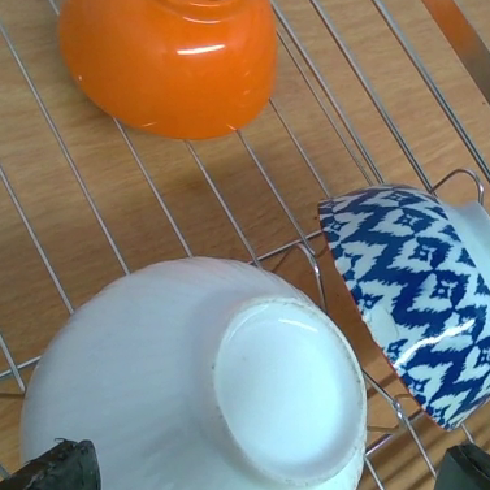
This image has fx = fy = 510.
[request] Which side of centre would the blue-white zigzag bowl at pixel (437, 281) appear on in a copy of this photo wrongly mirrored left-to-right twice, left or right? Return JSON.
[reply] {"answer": "right"}
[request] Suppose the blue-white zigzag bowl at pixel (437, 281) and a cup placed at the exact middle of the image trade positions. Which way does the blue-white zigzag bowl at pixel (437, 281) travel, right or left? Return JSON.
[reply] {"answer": "left"}
